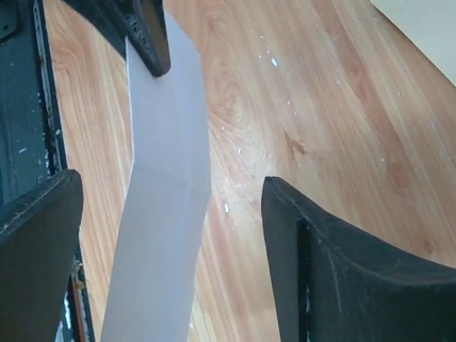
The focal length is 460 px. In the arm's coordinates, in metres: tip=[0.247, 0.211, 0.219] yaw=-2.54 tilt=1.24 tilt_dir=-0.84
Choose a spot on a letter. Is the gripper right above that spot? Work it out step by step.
Letter: pixel (162, 197)
Where the gripper would land: (283, 241)
Gap right in the image ≈ -0.014 m
Gap up in the image ≈ 0.001 m
Image right, in the arm's axes = (cos(yaw), sin(yaw)) = (cos(-2.54), sin(-2.54)) = (-0.824, -0.566)
Image up, in the arm's axes = (-sin(yaw), cos(yaw)) = (0.566, -0.824)
Move = gap right × image right + gap up × image up = -0.014 × (-0.824, -0.566) + 0.001 × (0.566, -0.824) = (0.012, 0.007) m
Goal = tip + move = (0.247, 0.211) + (0.012, 0.007) = (0.259, 0.218) m
Length of the move = √(0.012² + 0.007²) = 0.014 m
Lined up (within 0.02 m)? 0.014 < 0.02, so yes
